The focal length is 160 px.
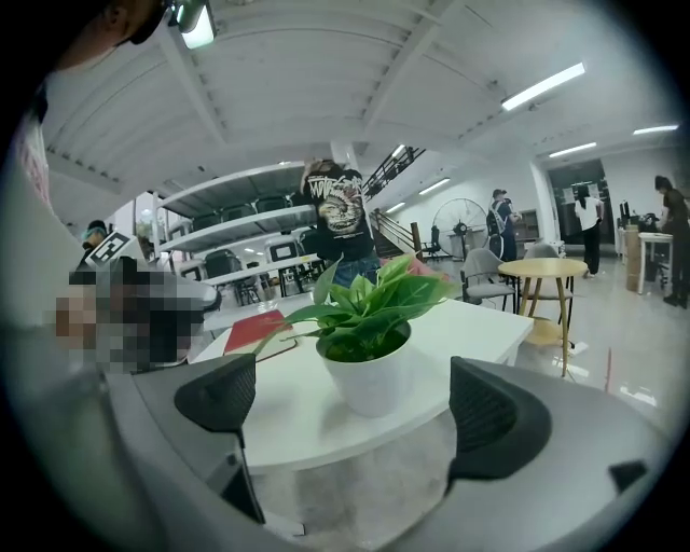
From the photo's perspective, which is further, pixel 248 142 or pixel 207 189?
pixel 248 142

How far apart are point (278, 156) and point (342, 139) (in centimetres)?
103.1

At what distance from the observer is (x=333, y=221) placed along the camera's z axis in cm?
92.4

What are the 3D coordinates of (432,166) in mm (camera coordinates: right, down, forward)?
(2376, -3083, 3757)

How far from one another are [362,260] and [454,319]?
673 millimetres

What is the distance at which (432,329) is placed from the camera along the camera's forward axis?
344mm

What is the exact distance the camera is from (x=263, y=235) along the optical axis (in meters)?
1.805

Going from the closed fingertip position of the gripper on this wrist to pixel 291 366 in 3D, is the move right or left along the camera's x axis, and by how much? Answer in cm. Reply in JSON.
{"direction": "left", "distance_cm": 11.0}

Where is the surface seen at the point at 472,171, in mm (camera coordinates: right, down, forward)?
(3233, -2711, 3173)

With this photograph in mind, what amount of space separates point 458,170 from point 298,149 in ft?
13.810

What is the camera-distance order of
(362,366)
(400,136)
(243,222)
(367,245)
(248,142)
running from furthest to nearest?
(400,136)
(248,142)
(243,222)
(367,245)
(362,366)

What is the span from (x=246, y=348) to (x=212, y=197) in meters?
1.824

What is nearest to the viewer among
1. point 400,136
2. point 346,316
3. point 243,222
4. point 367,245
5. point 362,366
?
point 362,366

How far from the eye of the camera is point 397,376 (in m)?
0.144

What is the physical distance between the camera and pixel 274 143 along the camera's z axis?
1.870m

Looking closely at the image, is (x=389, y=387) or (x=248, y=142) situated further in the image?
(x=248, y=142)

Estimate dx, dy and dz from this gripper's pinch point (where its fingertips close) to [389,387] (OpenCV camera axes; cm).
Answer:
(4.9, 6.1, 3.8)

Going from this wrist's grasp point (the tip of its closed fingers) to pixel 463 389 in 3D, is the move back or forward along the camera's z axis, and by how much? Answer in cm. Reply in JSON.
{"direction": "back", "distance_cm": 4.9}

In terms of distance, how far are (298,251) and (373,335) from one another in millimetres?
1439

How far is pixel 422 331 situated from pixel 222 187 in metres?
1.888

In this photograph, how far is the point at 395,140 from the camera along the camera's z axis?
2221 mm

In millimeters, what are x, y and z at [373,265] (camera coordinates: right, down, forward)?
(156, -64, 994)

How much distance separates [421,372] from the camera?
8.68 inches

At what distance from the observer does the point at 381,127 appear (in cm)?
200.3

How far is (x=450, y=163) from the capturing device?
3497 mm

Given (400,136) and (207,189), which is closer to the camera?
(207,189)

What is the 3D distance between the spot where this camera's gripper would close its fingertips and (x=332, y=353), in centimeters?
7.3
